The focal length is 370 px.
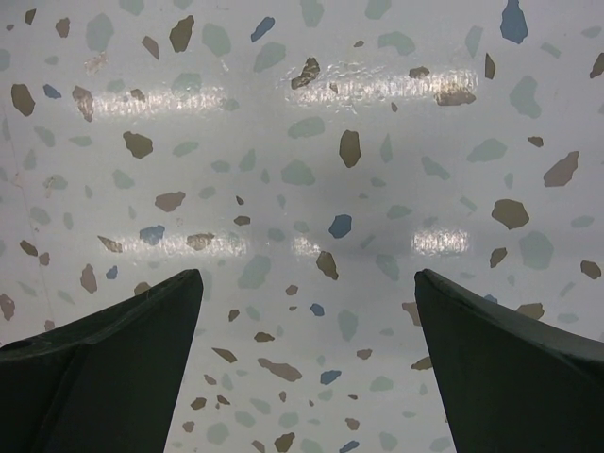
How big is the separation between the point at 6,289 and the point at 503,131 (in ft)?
1.12

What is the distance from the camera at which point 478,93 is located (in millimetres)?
197

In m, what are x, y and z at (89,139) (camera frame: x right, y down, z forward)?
(-0.137, -0.058, 0.228)

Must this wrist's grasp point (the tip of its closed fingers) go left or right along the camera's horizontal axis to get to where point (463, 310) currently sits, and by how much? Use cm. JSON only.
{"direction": "right", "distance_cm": 4.5}

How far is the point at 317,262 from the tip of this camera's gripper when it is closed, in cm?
8.2

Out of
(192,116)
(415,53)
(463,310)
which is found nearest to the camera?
(463,310)

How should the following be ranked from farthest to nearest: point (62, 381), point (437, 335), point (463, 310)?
point (437, 335), point (463, 310), point (62, 381)

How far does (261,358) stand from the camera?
0.25 m

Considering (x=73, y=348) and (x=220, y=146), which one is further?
(x=220, y=146)

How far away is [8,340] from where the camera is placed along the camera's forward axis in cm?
27.3

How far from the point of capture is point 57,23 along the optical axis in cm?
21.3

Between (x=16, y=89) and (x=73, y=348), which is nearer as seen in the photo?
(x=73, y=348)

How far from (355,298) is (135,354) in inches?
6.20

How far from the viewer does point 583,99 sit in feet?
0.63

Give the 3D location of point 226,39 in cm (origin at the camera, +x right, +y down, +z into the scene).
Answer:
(-4.6, -10.7, 20.5)

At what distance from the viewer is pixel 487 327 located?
90mm

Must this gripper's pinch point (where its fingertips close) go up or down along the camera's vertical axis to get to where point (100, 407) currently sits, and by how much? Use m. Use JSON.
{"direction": "down", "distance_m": 0.020}

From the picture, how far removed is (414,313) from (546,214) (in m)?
0.10

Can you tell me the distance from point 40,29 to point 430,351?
271 mm

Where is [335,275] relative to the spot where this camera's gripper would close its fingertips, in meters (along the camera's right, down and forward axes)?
(0.018, 0.009, 0.082)

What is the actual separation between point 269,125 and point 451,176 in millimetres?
108

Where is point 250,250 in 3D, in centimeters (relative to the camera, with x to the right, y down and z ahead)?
(-3.7, 1.1, 23.4)

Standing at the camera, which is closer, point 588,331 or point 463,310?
point 463,310

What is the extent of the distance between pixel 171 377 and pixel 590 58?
0.24m

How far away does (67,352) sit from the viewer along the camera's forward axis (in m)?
0.07

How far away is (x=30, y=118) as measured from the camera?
0.751ft

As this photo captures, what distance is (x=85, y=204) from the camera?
0.24m
